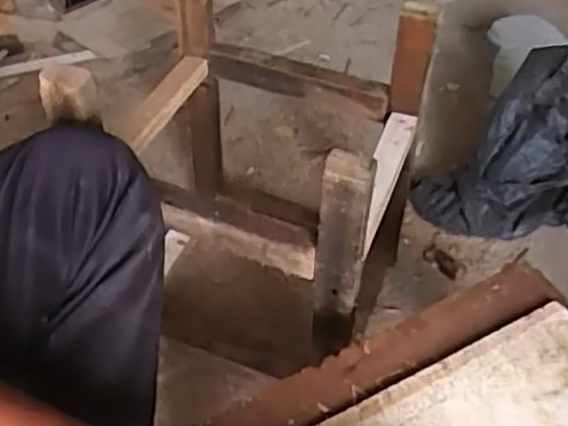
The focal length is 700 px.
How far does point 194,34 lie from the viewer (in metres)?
0.681

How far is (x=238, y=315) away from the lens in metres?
0.784

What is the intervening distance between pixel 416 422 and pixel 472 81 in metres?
0.664

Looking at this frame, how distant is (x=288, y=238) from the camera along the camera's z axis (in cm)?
53.0

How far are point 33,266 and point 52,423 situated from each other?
11.7cm

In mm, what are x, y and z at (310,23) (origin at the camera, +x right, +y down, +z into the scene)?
(43, -307, 1124)

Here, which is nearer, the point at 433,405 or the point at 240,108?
the point at 433,405

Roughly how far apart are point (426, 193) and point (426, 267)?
9.9 cm

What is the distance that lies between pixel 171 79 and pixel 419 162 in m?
0.422

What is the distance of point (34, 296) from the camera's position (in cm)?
43.4

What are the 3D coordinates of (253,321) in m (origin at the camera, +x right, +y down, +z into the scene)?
(-0.034, 0.118, 0.780)

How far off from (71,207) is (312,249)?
178 millimetres

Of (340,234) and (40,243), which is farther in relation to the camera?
(340,234)

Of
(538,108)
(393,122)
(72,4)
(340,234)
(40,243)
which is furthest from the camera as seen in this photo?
(72,4)

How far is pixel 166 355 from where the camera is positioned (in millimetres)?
730

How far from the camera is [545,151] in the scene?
802 millimetres

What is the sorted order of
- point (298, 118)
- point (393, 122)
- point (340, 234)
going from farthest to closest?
point (298, 118)
point (393, 122)
point (340, 234)

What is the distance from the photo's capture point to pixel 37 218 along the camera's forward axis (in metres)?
0.442

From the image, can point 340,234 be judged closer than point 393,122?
Yes

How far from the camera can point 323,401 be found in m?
0.489

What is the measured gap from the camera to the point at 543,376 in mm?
497

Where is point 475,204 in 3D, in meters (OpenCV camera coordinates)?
(0.224, -0.011, 0.837)

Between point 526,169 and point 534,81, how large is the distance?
10.0 centimetres
